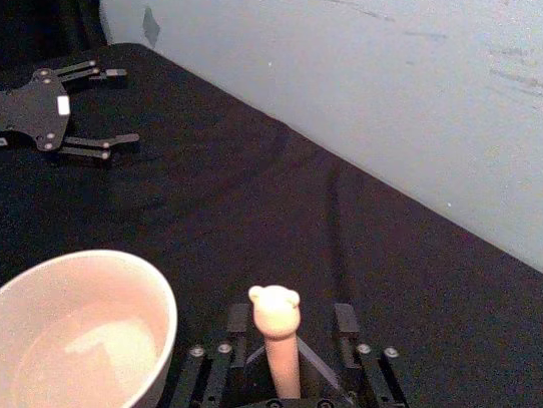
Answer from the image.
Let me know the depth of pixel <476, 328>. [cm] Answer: Relative to the camera, pixel <476, 328> sits at a depth of 32.8 centimetres.
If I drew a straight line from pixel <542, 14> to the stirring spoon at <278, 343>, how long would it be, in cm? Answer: Straight-line distance, pixel <542, 14> to the stirring spoon at <278, 343>: 30.8 centimetres.
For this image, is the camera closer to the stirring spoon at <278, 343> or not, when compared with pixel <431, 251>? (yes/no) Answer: yes
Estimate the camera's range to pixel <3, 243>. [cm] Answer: Along the camera's viewing axis, pixel <3, 243> is 39.7 centimetres out.
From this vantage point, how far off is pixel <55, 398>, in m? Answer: The distance between the lens and pixel <55, 398> is 0.269 metres.
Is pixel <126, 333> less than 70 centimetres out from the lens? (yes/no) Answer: yes
